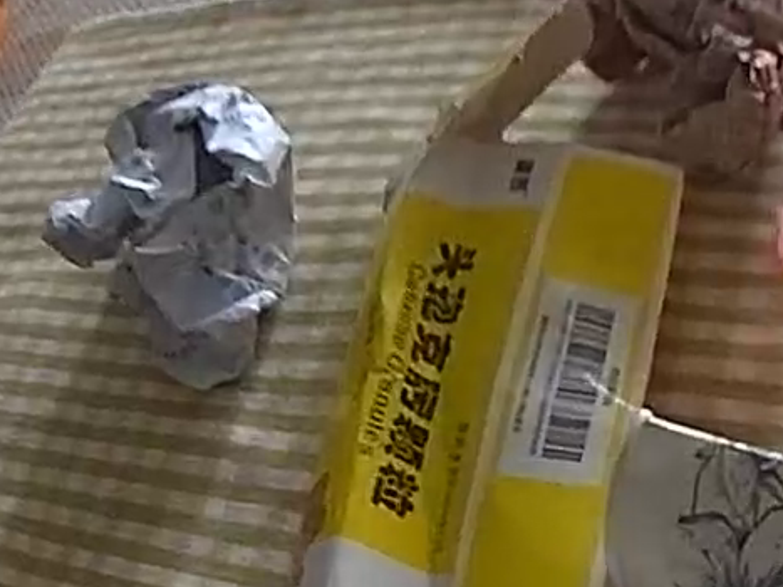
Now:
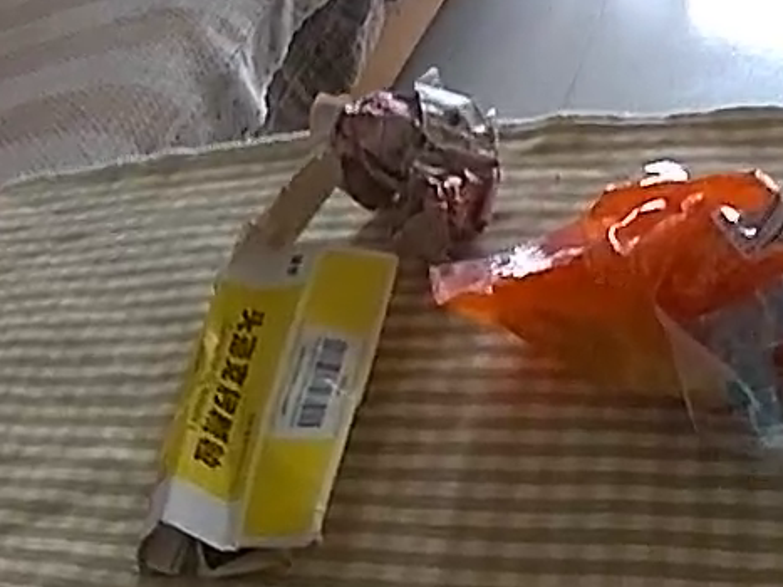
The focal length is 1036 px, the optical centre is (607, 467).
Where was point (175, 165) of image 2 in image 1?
[305, 4]
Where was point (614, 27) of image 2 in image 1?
out of view
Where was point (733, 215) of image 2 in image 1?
out of view
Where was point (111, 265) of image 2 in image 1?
hidden
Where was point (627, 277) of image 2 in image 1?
out of view
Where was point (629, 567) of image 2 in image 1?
out of view
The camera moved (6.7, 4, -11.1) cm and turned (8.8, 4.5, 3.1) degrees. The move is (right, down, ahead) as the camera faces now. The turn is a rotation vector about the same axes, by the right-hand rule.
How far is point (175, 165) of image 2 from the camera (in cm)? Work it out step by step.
Same point in image 1: (305, 4)
Lens distortion: too large to triangulate
Depth ≈ 45.4 cm
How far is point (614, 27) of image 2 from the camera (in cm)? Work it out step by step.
Same point in image 1: out of view, so can't triangulate
Depth ≈ 129.2 cm
